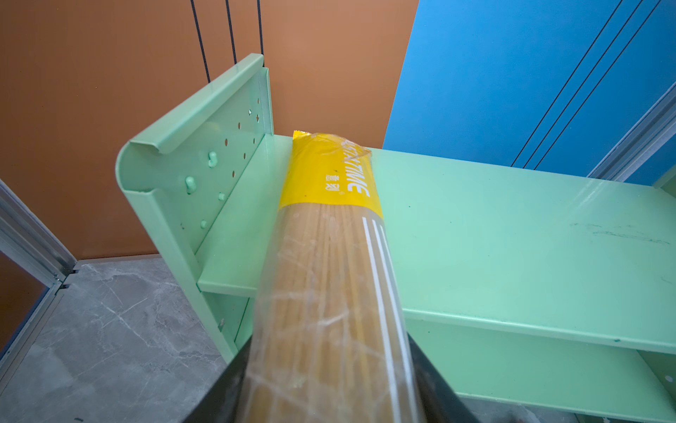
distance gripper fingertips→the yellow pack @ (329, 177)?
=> Close to 11.0 cm.
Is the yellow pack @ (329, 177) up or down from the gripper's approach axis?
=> It's up in the gripper's frame.
